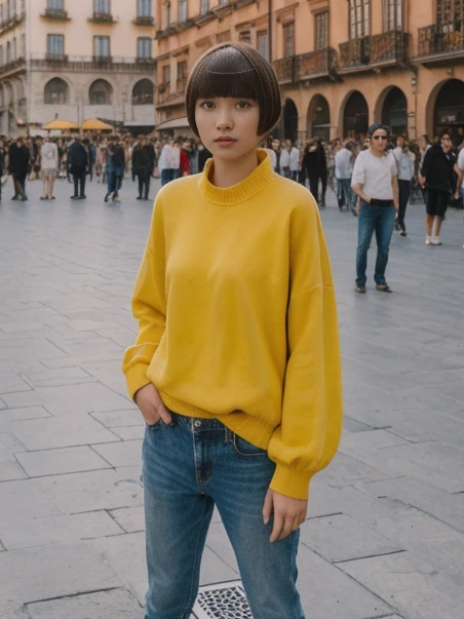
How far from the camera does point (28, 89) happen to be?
68.6 metres

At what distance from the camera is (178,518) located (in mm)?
2256

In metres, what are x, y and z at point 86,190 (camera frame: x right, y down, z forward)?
(-4.87, -4.00, 34.16)

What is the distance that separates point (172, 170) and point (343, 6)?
11.1m

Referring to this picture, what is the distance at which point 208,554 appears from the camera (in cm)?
371

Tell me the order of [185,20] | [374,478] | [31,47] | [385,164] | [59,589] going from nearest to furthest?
[59,589] → [374,478] → [385,164] → [185,20] → [31,47]

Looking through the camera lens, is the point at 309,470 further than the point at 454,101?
No

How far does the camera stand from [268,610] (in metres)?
2.18

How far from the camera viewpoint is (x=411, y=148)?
74.6 feet

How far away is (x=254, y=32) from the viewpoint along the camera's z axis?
136ft

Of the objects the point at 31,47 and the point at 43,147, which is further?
the point at 31,47

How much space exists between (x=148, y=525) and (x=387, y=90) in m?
30.8

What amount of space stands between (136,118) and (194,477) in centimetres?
7002

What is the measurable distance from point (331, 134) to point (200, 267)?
34.2 meters

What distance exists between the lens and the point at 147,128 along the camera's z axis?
70.4 metres

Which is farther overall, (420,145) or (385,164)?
(420,145)

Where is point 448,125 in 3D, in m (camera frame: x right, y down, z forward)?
(6.09, -5.19, 29.15)

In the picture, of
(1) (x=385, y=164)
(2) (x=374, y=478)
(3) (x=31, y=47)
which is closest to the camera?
(2) (x=374, y=478)

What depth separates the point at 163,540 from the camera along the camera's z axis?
2.27 m

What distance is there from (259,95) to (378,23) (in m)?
31.1

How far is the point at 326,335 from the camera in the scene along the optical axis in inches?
84.3

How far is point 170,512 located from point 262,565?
0.23 metres

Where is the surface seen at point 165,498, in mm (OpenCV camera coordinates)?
(-145, 413, 2241)
